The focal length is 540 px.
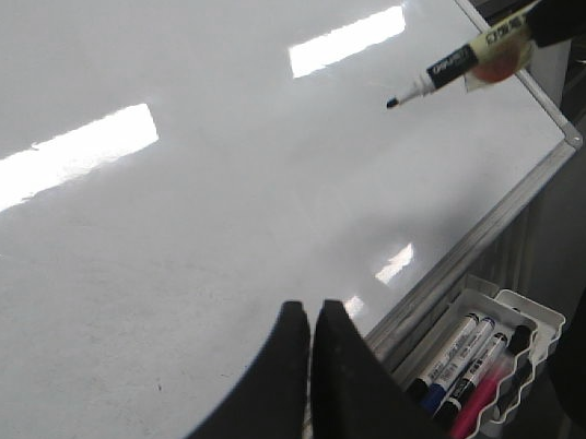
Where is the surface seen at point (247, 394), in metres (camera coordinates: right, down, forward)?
(-0.006, 0.025, 0.079)

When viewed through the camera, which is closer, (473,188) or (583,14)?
(583,14)

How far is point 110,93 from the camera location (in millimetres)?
339

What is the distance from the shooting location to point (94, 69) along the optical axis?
1.114 ft

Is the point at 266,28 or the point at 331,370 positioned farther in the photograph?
the point at 266,28

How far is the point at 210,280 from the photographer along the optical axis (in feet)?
1.061

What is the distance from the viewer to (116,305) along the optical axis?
0.963 feet

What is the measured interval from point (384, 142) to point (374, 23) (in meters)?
0.138

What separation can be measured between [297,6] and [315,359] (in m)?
0.419

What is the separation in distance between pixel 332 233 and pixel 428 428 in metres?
0.311

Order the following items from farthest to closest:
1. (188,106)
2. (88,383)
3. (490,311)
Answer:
(490,311), (188,106), (88,383)

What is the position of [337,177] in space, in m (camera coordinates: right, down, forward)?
(0.033, -0.032, 0.404)

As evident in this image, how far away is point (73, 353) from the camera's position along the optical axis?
0.904 feet

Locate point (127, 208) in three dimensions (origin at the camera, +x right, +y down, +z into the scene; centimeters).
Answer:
(-9.6, -0.7, 31.7)

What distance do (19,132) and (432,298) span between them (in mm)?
291

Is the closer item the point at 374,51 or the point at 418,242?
the point at 418,242

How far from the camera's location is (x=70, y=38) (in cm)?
33.9

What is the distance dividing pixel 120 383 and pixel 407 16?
43.8cm

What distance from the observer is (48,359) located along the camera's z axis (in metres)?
0.270

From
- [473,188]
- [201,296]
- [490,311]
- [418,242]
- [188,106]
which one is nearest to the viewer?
[201,296]

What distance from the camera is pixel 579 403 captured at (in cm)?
91.1

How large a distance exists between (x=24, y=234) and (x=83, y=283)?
1.53 inches

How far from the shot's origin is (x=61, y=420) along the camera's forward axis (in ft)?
0.860
